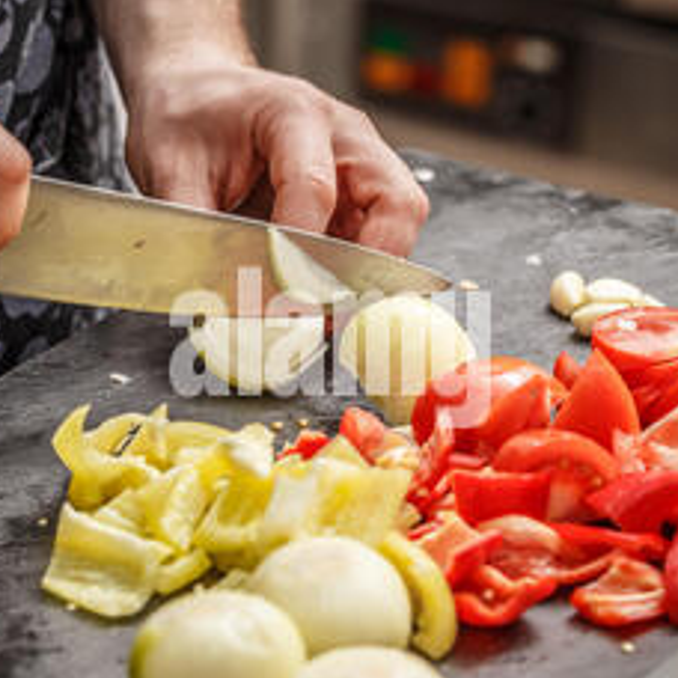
Prompt: Camera-to-red tomato slice located at <664, 337> range? I need it in millimeters.
Response: 1150 mm

Prompt: Tell me the distance from the viewpoint to point <435, 346>. I need it in millimeters.
Response: 1161 mm

Prompt: Which has the larger depth value, the yellow pepper piece located at <423, 596> or point <81, 46>?
Response: Point <81, 46>

Prompt: distance the yellow pepper piece located at <423, 596> and the red tomato slice located at <664, 337>
I need it in millimeters.
Response: 222 mm

Prompt: How far away does point <34, 551> sit from the point where this was shot? I need it in millimeters.
Response: 1065 mm

